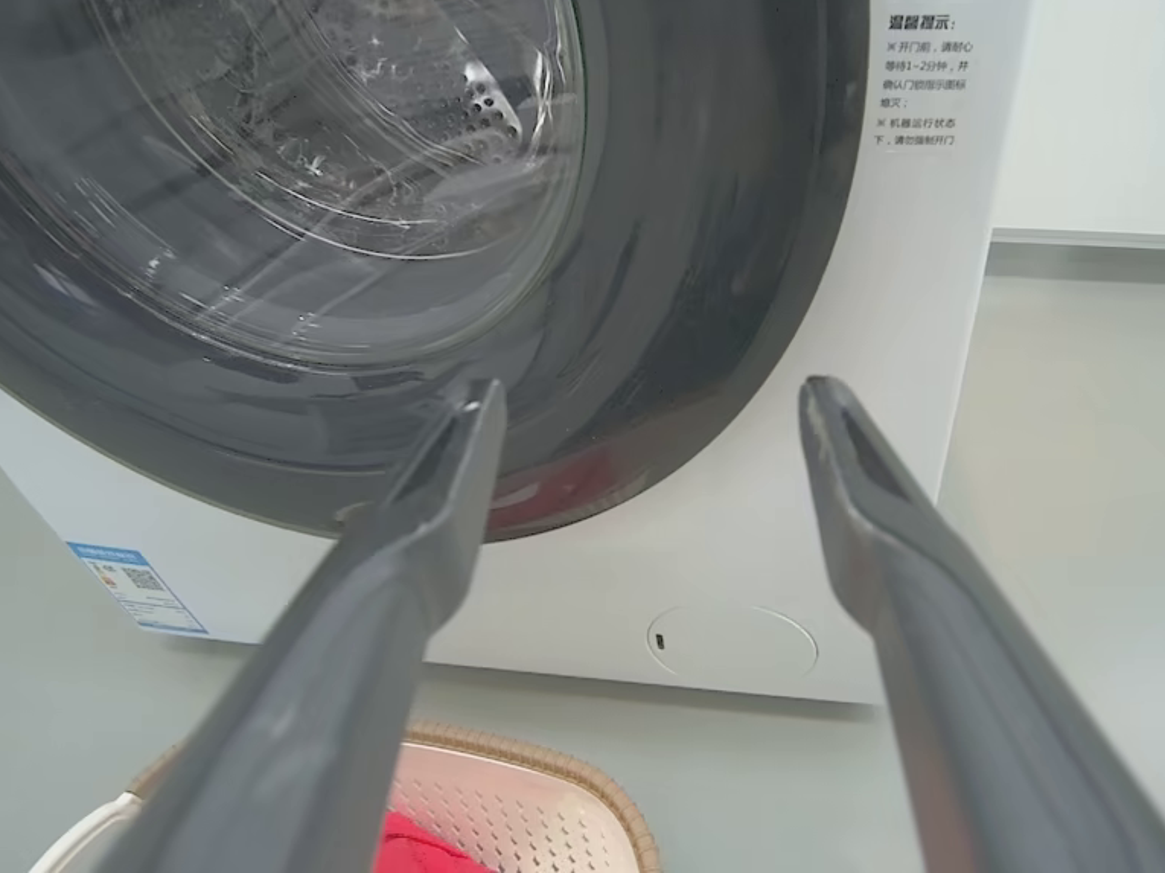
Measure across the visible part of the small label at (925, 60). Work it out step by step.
Actual size ≈ 5.1 cm
Edge pixels: (917, 150), (930, 7)
Size in pixels = √((930 − 917)² + (150 − 7)²) = 144 px
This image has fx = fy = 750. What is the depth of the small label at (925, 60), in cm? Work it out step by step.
Depth = focal length × actual size / size in pixels = 750 × 5.1 / 144 = 26.6 cm
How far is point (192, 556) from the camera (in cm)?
52.1
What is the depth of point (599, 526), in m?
0.45
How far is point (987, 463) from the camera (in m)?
0.75
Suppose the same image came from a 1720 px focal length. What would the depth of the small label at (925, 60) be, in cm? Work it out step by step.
Depth = focal length × actual size / size in pixels = 1720 × 5.1 / 144 = 60.9 cm
